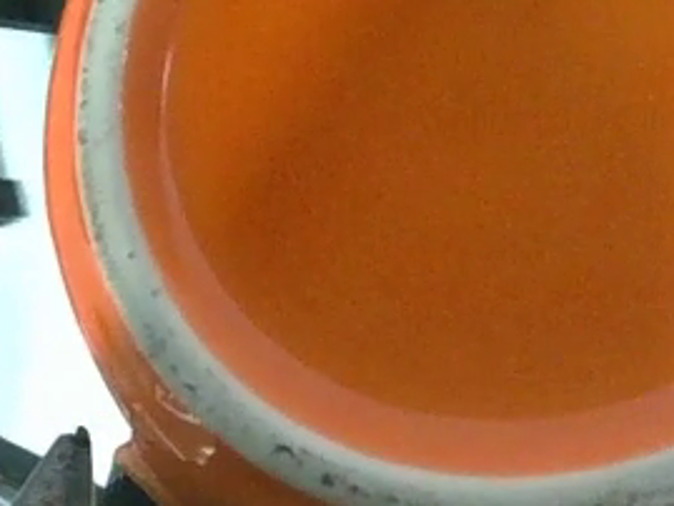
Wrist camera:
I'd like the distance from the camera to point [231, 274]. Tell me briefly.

In camera coordinates, point [231, 274] has a depth of 106 millimeters.

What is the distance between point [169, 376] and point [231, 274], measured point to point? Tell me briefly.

In the real scene, point [169, 376] and point [231, 274] are separated by 13 millimeters, point to point.

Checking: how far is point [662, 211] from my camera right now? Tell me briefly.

The distance from the camera to point [662, 211] is 99 millimeters.

